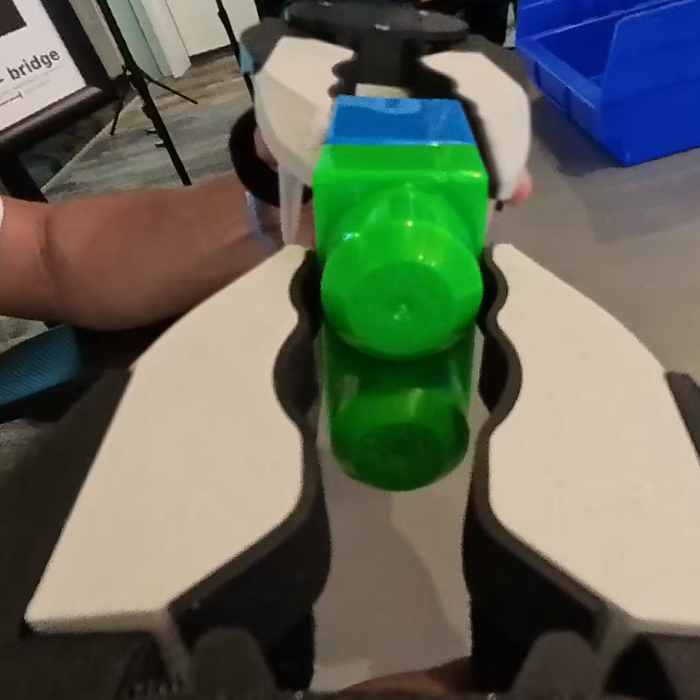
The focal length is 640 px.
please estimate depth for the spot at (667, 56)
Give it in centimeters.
36.7 centimeters from the camera.
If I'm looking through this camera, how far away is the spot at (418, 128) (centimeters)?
Depth: 13.0 centimeters.
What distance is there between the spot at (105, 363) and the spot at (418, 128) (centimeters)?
Somewhere around 40.5 centimeters.
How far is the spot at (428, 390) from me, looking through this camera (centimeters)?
The depth is 11.6 centimeters.
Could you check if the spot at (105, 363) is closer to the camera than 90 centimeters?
yes
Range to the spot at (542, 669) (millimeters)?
59 millimeters or so.
